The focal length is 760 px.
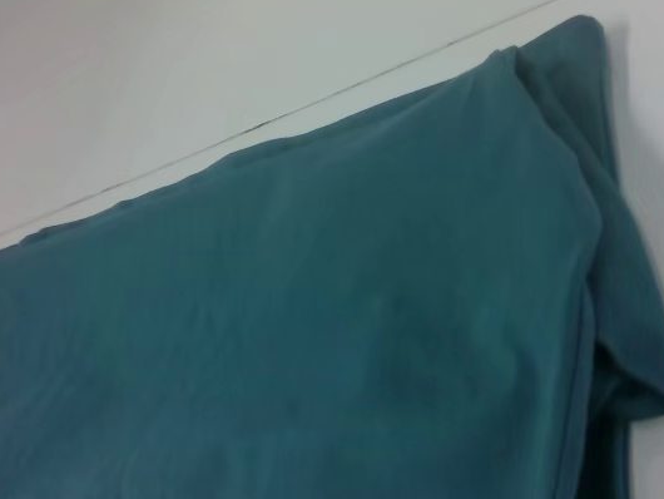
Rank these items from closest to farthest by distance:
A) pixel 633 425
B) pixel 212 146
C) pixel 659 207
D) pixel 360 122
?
pixel 633 425
pixel 659 207
pixel 360 122
pixel 212 146

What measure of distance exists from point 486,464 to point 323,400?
0.220 ft

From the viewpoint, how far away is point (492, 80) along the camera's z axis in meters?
0.31

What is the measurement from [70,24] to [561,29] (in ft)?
1.61

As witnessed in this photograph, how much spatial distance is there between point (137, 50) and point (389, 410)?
15.84 inches

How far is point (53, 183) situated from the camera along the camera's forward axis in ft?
1.68

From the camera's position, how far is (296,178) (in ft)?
1.17

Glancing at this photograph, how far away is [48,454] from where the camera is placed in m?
0.35

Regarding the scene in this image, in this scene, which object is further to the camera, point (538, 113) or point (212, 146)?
point (212, 146)

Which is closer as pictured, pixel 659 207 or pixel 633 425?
pixel 633 425

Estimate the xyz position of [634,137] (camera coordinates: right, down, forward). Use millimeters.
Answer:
(107, -40, 271)

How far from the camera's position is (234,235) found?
1.166ft

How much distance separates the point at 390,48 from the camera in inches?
15.20

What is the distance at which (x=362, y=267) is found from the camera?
0.29 m

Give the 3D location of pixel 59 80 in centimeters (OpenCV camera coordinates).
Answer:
(-21.5, -13.3, 61.2)

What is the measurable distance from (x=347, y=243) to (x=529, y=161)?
7.7cm

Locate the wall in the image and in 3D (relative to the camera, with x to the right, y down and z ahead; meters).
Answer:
[125,55], at (-0.151, -0.142, 0.567)

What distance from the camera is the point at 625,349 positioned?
0.22 metres
